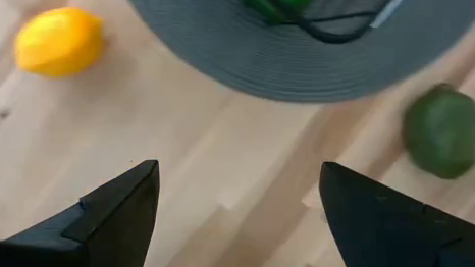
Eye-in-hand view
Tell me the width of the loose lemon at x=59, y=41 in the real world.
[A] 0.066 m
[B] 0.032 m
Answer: A
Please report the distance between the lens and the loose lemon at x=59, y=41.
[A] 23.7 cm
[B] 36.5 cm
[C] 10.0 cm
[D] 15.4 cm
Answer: A
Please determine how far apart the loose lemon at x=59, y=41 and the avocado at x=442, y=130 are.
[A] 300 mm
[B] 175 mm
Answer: A
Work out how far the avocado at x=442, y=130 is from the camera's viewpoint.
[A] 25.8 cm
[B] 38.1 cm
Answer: A
